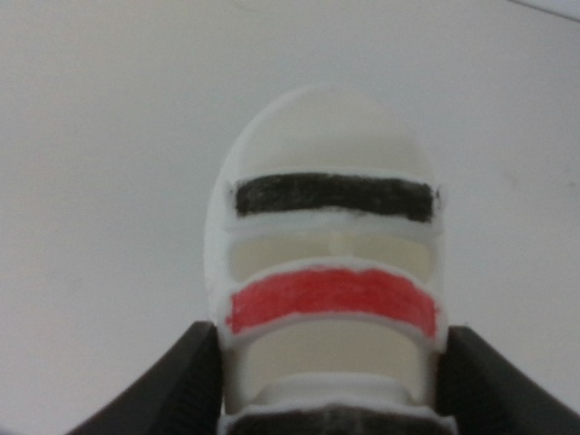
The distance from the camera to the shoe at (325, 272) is 0.098 m.
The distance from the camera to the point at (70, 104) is 0.289 m.
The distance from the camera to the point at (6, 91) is 0.292 m.
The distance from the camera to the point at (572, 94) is 0.282 m.
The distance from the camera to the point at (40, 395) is 0.270 m.
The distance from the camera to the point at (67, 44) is 0.294 m.
